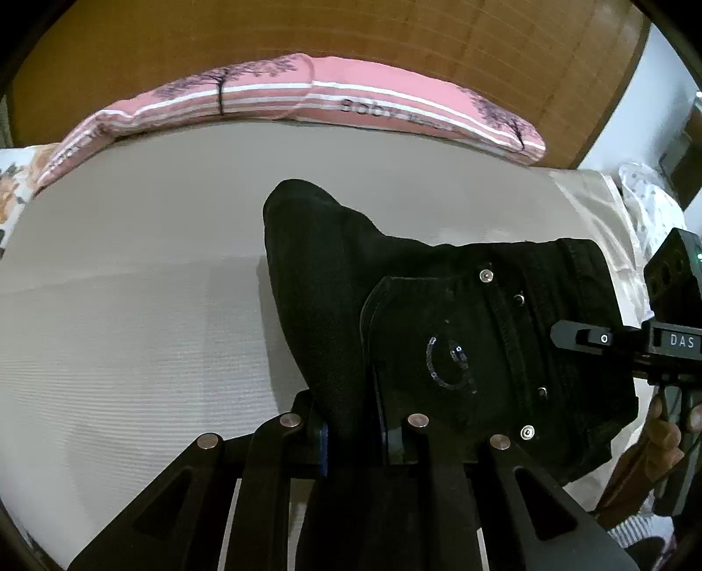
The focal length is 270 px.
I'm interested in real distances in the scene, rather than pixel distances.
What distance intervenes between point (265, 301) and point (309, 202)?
9.1 cm

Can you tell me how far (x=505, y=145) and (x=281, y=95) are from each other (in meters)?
0.446

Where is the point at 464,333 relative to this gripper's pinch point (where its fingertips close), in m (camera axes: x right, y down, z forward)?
(0.067, -0.014, 0.022)

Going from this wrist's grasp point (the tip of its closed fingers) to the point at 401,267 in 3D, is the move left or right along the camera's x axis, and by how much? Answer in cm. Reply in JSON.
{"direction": "right", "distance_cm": 3.1}

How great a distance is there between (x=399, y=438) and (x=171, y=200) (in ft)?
1.010

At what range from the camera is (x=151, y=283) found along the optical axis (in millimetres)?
188

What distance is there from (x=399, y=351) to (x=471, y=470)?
0.081 metres

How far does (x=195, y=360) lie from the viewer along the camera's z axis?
169 millimetres

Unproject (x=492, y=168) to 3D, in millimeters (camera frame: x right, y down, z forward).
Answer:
(274, -254, 435)

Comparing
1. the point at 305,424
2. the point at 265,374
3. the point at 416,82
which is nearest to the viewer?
the point at 305,424

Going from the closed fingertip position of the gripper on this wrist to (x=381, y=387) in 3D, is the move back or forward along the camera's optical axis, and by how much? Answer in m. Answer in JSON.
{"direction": "back", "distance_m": 0.031}

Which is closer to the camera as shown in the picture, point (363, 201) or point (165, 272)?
point (165, 272)

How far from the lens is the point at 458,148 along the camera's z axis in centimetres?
43.7

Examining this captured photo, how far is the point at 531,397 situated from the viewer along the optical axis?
0.134 meters

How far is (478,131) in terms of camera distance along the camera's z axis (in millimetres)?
410

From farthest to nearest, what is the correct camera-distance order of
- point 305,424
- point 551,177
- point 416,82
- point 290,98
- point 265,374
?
point 551,177 → point 416,82 → point 290,98 → point 265,374 → point 305,424

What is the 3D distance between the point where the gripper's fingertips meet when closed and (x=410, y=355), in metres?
0.034

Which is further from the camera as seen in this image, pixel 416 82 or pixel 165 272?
pixel 416 82

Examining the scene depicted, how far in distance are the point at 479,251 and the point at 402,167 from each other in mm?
224

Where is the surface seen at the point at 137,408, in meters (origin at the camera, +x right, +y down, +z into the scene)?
(-0.156, 0.080, 0.139)

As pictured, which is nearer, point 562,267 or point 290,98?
point 562,267

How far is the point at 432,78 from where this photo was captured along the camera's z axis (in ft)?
1.278

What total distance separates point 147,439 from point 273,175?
29.1 cm

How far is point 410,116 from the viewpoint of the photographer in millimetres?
377

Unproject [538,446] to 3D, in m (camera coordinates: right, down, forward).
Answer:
(0.116, 0.092, 0.121)

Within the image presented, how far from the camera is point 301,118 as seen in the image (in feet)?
1.177

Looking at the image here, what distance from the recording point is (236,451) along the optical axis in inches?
2.68
